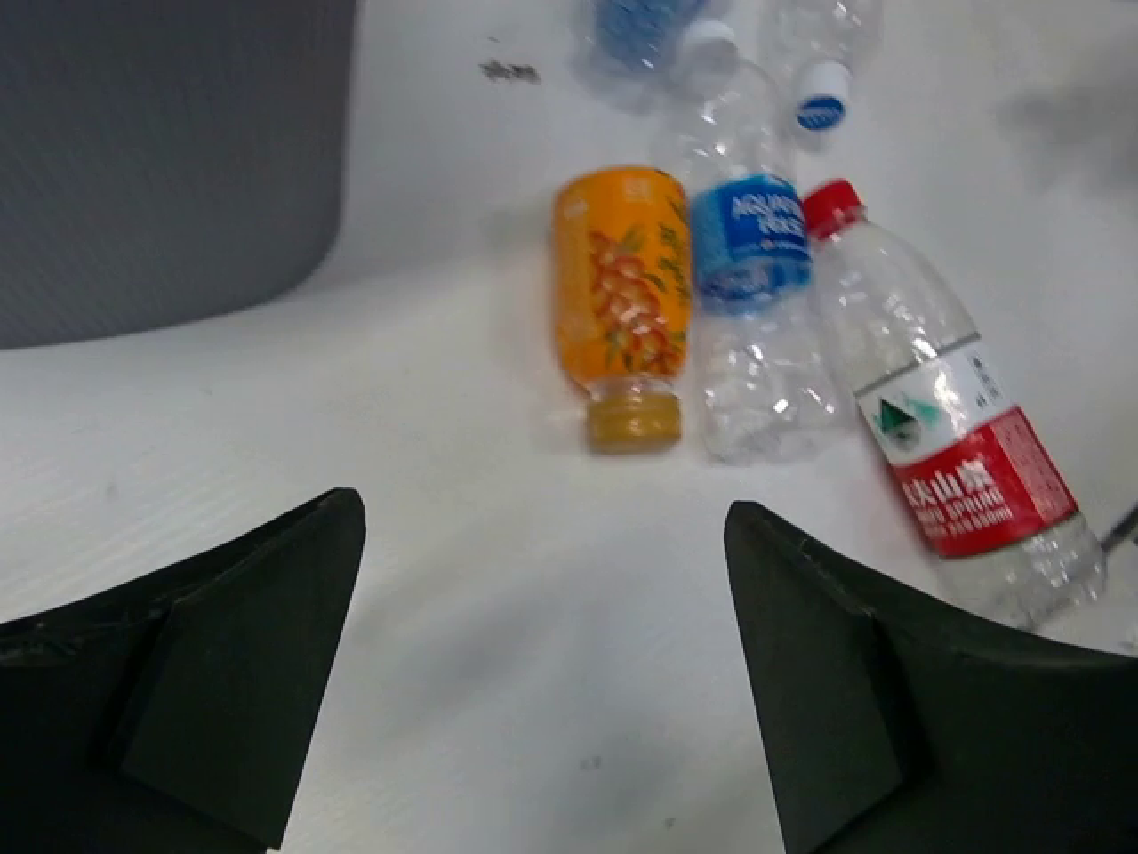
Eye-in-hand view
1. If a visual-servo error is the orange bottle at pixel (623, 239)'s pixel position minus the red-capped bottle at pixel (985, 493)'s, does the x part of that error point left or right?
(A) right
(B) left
(B) left
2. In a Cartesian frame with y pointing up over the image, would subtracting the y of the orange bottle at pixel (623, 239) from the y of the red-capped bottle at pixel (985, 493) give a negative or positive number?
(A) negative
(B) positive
(A) negative
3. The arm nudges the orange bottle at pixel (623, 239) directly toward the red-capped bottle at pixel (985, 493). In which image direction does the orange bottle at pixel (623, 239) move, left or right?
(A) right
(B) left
(A) right
